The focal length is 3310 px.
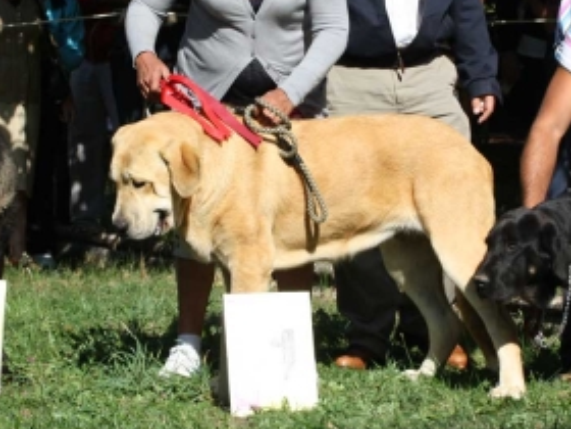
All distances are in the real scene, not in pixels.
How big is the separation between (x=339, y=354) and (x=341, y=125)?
2.10 meters

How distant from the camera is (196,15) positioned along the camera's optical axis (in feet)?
44.2

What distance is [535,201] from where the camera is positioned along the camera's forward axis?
12.9m

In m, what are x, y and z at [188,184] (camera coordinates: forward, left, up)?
(12.08, 0.35, 0.11)

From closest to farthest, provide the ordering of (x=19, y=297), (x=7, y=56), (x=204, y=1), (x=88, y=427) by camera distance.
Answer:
(x=88, y=427) → (x=204, y=1) → (x=19, y=297) → (x=7, y=56)

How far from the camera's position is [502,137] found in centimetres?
3283

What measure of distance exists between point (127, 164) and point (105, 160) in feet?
42.5

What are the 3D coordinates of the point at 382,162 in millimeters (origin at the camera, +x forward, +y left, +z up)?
(12857, -376, 202)

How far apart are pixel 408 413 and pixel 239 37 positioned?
2083mm

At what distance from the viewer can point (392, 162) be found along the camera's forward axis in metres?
12.8

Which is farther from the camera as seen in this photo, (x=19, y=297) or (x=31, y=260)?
(x=31, y=260)

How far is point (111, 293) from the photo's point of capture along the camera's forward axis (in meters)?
18.3

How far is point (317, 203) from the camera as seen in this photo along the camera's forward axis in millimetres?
12695

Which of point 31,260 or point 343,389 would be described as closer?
point 343,389

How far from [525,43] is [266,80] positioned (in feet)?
31.3

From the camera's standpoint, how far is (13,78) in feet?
71.3

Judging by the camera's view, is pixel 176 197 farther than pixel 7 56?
No

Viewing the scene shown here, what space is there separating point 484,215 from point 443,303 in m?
1.14

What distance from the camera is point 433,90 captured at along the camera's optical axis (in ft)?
47.1

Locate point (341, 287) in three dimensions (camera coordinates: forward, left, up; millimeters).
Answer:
(14699, -249, -321)

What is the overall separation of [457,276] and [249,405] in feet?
4.37

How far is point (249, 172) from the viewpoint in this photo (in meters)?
12.5

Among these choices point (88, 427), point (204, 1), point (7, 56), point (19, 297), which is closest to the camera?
point (88, 427)
